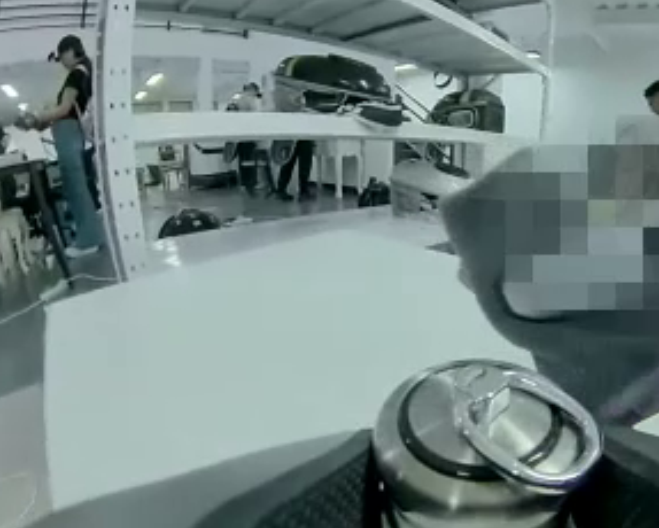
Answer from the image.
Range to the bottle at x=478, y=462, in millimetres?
about 61 millimetres
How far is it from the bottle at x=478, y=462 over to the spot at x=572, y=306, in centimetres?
about 7.4 centimetres
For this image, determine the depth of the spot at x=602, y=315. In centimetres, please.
about 9.5 centimetres
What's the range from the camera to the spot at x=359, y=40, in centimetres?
about 139.8 centimetres
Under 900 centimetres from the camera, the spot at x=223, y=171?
yep
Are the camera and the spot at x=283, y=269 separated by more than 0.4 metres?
yep
